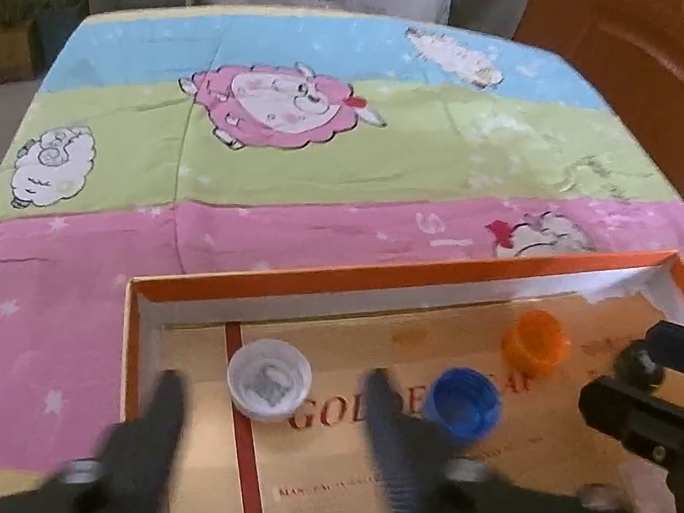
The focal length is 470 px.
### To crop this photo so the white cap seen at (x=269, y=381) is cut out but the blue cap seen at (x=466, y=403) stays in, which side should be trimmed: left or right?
left

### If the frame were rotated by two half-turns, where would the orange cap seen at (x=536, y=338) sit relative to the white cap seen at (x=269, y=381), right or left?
right

